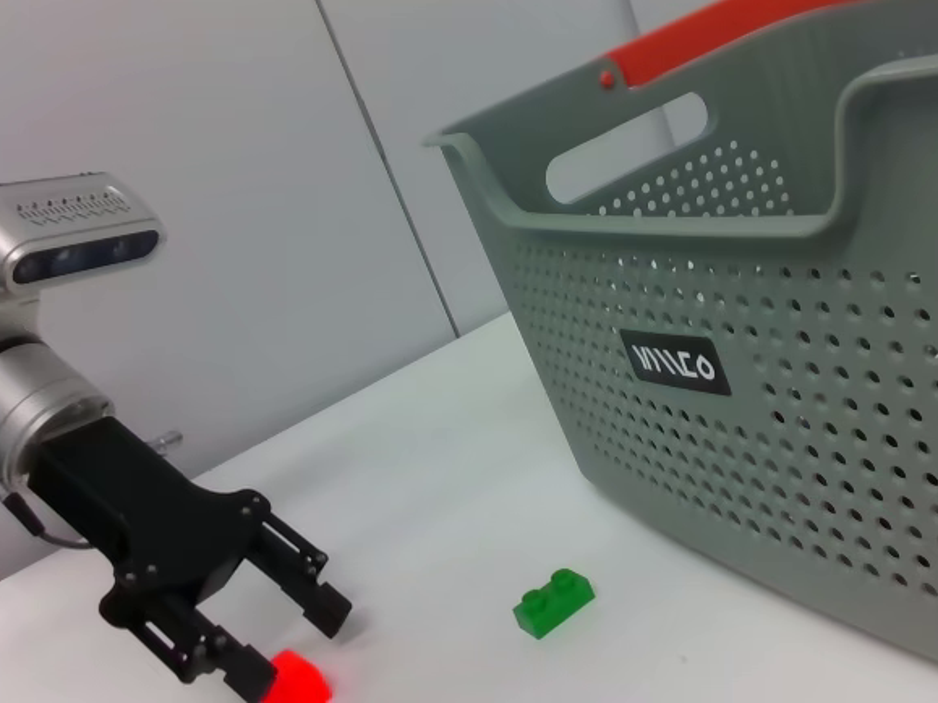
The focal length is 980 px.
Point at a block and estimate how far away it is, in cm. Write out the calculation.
Location: (546, 606)
Endpoints: (520, 624), (585, 578)
Span in the image = √((585 - 520)² + (624 - 578)²) = 80 px
Actual span ≈ 3.3 cm
Depth = focal length × actual span / span in the image = 980 × 3.3 / 80 = 40.4 cm
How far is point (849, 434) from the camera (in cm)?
29.1
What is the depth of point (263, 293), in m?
0.765
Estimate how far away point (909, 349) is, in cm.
25.6
